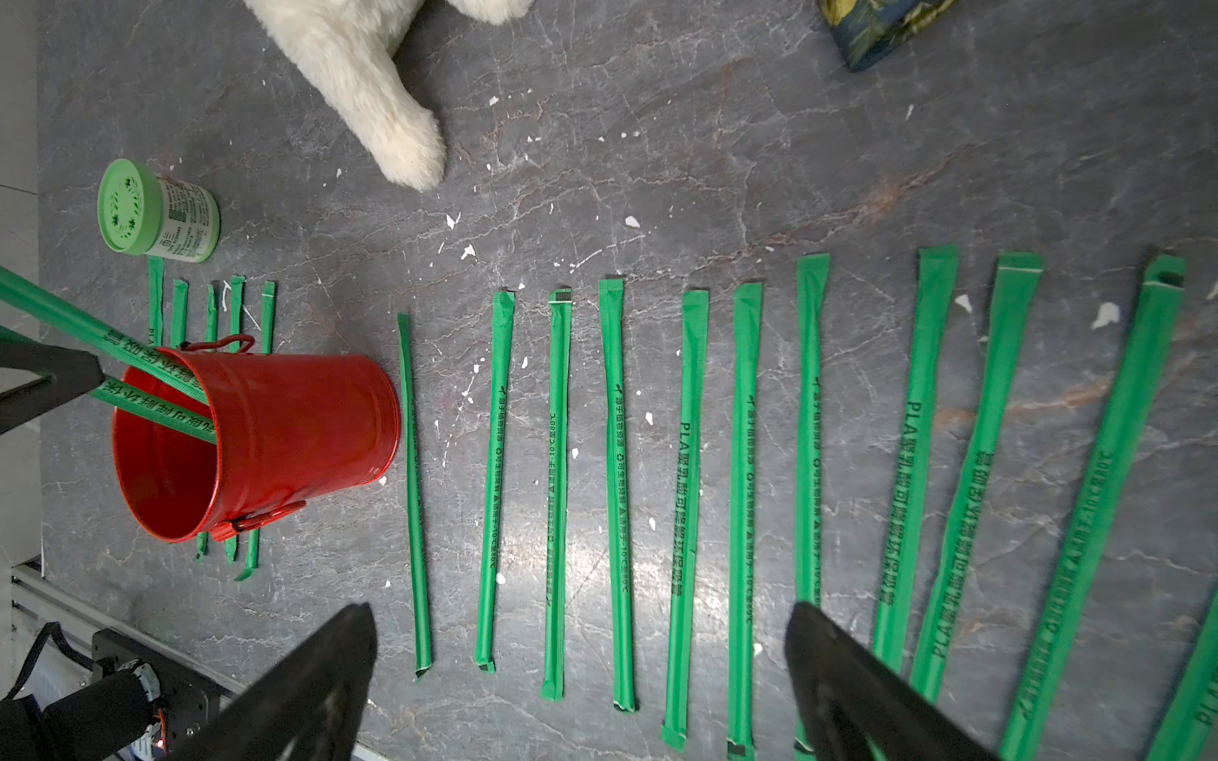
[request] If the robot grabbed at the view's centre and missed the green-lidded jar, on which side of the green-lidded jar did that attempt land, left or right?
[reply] right
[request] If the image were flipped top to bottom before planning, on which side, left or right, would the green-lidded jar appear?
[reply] left
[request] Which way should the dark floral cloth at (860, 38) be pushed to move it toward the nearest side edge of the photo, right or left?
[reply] right
